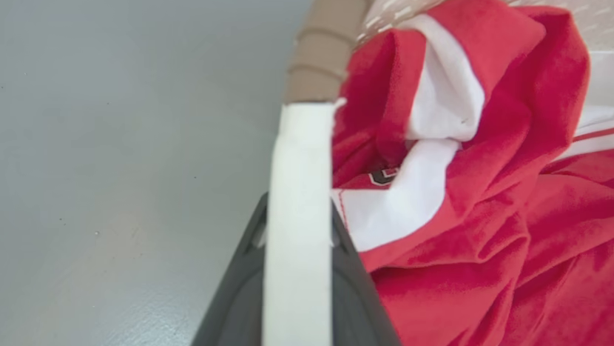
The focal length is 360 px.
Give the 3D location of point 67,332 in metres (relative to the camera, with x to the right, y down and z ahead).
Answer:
(-0.132, 0.088, 0.187)

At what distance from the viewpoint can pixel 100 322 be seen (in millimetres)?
191

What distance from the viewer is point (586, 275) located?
0.177 metres

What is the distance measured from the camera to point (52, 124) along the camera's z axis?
0.578 feet

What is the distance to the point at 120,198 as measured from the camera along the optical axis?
189 mm

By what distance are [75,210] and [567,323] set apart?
9.95 inches

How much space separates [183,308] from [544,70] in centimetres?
20.8

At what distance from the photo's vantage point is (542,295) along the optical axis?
0.172 metres

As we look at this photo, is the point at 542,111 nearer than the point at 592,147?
Yes

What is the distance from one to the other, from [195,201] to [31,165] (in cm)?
8.5

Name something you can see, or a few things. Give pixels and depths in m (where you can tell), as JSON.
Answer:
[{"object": "garment", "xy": [550, 261], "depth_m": 0.170}, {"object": "white handle", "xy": [299, 164]}]

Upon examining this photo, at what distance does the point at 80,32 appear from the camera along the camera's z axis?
17.6cm

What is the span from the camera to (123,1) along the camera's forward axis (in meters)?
0.181

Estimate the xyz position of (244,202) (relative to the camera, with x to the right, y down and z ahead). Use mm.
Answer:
(-36, 17, 207)

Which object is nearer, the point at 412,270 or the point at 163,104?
the point at 412,270

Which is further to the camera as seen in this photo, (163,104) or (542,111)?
(163,104)

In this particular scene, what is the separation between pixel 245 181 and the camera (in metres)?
0.206

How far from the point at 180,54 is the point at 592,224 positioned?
221 mm
